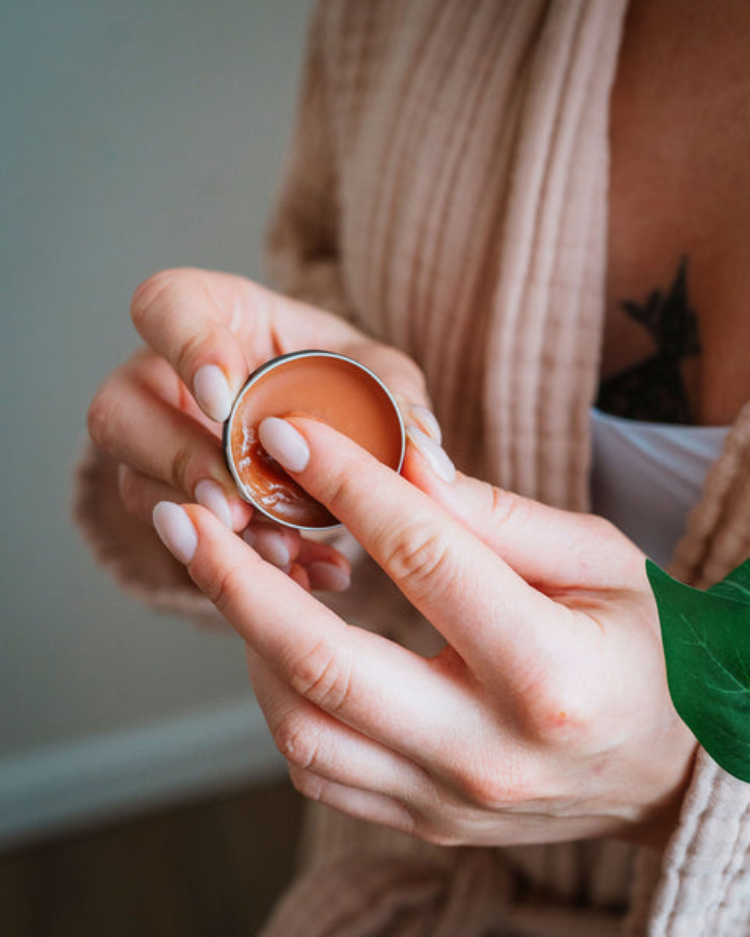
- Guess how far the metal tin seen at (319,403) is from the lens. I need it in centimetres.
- around 26.3 cm
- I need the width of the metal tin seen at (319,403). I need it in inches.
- around 1.5 in
